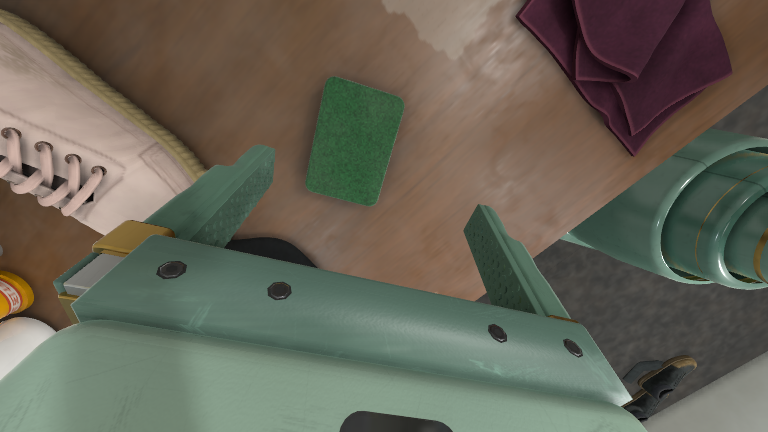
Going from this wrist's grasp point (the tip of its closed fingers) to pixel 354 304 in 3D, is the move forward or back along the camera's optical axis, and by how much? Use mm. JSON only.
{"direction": "back", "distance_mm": 92}

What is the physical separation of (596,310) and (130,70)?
170.1 centimetres

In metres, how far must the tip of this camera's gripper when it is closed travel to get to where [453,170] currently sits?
0.144

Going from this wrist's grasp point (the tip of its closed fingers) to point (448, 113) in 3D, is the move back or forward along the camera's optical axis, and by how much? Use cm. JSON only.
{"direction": "forward", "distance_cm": 10.3}

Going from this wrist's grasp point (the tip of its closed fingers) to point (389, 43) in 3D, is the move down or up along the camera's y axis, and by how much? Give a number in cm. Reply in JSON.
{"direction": "up", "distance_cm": 13.3}

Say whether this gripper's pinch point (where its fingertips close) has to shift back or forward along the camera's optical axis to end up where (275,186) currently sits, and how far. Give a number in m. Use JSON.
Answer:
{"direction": "forward", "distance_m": 0.116}

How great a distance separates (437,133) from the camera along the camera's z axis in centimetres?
26.0

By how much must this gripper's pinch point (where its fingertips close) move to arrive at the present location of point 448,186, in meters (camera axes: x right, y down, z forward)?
(0.068, -0.017, 0.126)

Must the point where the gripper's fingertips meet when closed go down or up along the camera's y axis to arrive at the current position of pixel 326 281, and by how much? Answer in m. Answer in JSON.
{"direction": "down", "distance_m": 0.028}

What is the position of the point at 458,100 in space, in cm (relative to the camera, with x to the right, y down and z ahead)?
(6.8, -10.5, 25.2)

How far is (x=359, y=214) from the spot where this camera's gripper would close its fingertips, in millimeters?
133

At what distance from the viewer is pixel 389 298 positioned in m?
0.064

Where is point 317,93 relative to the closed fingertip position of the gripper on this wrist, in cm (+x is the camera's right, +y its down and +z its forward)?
(-5.5, -9.5, 9.1)

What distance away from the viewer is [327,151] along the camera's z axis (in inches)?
9.03

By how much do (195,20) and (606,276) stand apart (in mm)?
1583

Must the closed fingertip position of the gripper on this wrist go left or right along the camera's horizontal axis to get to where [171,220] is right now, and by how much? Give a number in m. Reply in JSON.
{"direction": "left", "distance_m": 0.058}

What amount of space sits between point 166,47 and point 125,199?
128 millimetres

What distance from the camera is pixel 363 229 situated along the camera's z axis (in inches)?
11.35

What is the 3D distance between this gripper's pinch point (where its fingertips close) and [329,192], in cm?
9.9

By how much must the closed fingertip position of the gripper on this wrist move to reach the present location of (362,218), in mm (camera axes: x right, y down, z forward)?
(-19, 15, 132)
